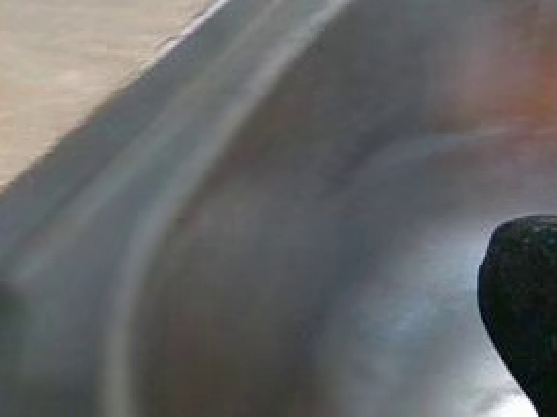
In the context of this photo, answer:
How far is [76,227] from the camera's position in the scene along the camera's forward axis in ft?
0.520

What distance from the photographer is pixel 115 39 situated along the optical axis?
0.818ft

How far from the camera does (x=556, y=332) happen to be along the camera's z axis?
0.091 m

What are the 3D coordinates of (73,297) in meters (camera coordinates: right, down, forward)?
(-0.038, 0.016, 0.138)

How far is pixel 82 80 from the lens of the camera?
22.3cm

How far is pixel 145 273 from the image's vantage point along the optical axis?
150mm

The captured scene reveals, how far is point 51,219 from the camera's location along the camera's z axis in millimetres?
160

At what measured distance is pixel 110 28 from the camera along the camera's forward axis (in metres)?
0.257

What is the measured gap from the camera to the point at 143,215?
165 millimetres

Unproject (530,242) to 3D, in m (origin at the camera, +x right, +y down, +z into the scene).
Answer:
(0.029, 0.004, 0.097)

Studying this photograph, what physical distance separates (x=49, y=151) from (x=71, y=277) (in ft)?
0.180

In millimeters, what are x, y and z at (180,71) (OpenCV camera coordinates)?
(-29, -41, 227)

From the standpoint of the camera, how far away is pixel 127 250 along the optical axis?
154mm
